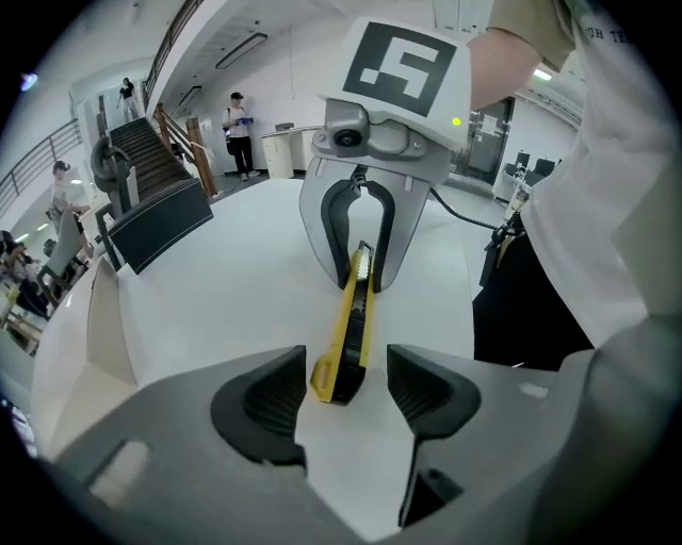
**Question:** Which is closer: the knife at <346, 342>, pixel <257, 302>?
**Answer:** The knife at <346, 342>

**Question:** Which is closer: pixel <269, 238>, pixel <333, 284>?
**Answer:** Pixel <333, 284>

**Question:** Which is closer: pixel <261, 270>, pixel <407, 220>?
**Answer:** Pixel <407, 220>

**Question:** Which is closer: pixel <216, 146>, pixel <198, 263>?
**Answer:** Pixel <198, 263>

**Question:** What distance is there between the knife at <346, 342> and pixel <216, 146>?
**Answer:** Approximately 5228 millimetres

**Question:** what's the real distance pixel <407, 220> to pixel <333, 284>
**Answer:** Approximately 96 millimetres

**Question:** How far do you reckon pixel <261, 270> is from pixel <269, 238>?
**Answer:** Approximately 71 millimetres

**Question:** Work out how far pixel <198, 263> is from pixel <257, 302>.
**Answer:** Approximately 138 millimetres

